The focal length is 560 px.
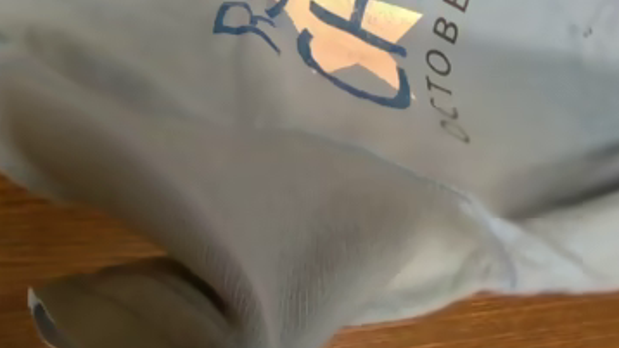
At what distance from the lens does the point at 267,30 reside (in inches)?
10.31

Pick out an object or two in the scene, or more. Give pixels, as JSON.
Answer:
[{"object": "T-shirt", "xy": [215, 142]}]

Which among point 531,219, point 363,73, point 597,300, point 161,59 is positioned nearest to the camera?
point 161,59

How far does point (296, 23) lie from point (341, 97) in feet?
0.138

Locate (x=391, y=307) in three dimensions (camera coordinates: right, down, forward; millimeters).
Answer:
(40, 66, 292)

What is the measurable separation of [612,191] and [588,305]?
2.60 inches

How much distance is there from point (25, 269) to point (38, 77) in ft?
0.297

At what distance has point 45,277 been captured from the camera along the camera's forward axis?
0.250m

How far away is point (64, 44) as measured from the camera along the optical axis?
0.227m

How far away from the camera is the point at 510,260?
0.996 ft

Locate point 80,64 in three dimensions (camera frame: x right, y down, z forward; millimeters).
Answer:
(-97, -46, 227)

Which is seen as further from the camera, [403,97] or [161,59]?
[403,97]

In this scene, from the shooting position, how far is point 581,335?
1.108ft

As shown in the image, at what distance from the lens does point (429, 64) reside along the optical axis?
293 mm

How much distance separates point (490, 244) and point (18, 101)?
9.10 inches

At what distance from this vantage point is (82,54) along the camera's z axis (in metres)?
0.228

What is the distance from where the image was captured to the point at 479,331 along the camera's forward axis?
31.8 centimetres
